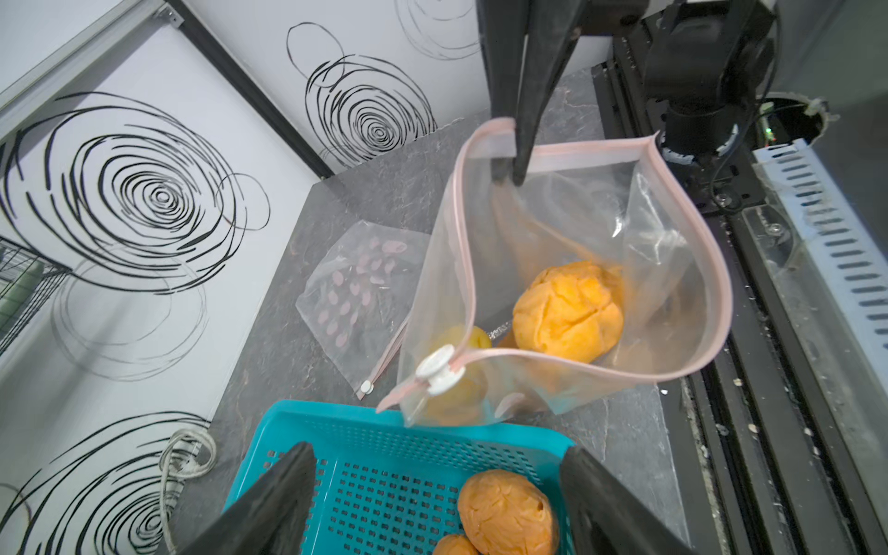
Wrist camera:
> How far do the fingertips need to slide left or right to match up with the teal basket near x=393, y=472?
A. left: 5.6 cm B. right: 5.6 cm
A.
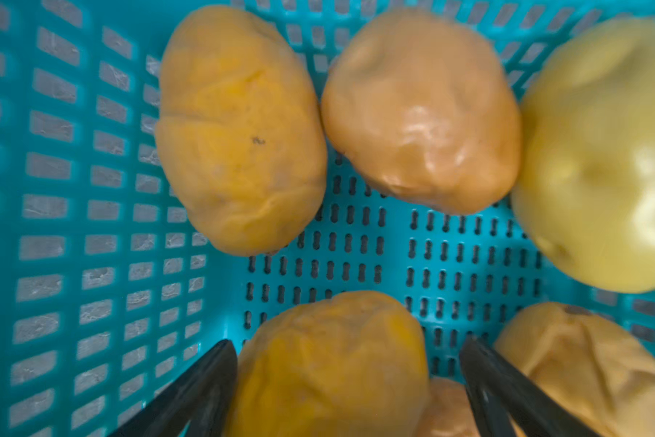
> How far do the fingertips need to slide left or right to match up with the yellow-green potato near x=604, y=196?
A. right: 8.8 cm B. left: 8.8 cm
A.
